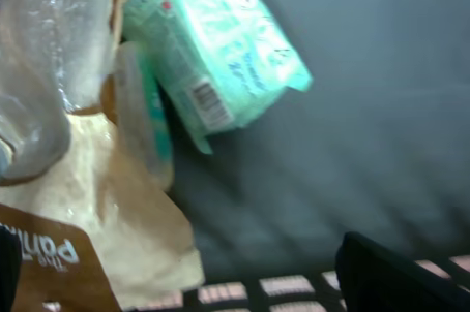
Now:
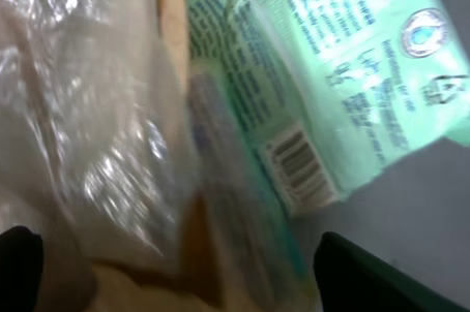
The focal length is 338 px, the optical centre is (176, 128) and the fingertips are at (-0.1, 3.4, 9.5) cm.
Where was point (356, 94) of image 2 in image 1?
[234, 60]
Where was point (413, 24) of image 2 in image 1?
[258, 24]
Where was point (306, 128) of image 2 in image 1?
[210, 79]
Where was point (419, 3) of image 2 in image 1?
[259, 14]
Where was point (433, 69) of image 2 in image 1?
[271, 46]
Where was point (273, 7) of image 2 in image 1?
[188, 18]
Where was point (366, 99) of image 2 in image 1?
[239, 62]
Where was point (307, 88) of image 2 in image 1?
[208, 58]
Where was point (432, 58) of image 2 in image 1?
[270, 40]
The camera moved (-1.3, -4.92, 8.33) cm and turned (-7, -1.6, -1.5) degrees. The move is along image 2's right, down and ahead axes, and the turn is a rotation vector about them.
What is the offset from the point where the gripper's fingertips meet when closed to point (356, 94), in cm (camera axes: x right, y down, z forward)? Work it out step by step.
In image 1: (234, 60)
Lens distortion: small
Corrected for the turn = (234, 60) rotated by (7, 1.6, 1.5) degrees = (248, 17)
Shift in x = 248 − 356 = -108 px
Pixels from centre = 248 − 176 = 72 px
Depth = (focal length × move right − pixels from centre × move ahead) / shift = (338 × (-1.3) − 72 × 8.33) / (-108) = (-439.4 − 599.76) / (-108) = -1039.16 / (-108) = 9.6 cm
Right of the camera = (x − centre x) × depth / focal length = (356 − 176) × 9.6 / 338 = 5.1 cm
Down from the camera = (y − centre y) × depth / focal length = (94 − 128) × 9.6 / 338 = -1.0 cm
Offset = (right, down, depth) − fingertips = (5.1, -1.0, 9.6) − (-0.1, 3.4, 9.5) = (5.2, -4.4, 0.1) cm
Would the fingertips close on that exact spot? no
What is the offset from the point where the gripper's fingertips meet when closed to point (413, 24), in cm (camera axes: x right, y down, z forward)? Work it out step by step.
In image 1: (258, 24)
Lens distortion: small
Corrected for the turn = (258, 24) rotated by (7, 1.6, 1.5) degrees = (276, -22)
Shift in x = 276 − 413 = -137 px
Pixels from centre = 276 − 176 = 100 px
Depth = (focal length × move right − pixels from centre × move ahead) / shift = (338 × (-1.3) − 100 × 8.33) / (-137) = (-439.4 − 833) / (-137) = -1272.4 / (-137) = 9.3 cm
Right of the camera = (x − centre x) × depth / focal length = (413 − 176) × 9.3 / 338 = 6.5 cm
Down from the camera = (y − centre y) × depth / focal length = (24 − 128) × 9.3 / 338 = -2.9 cm
Offset = (right, down, depth) − fingertips = (6.5, -2.9, 9.3) − (-0.1, 3.4, 9.5) = (6.6, -6.3, -0.2) cm
Would the fingertips close on that exact spot? no
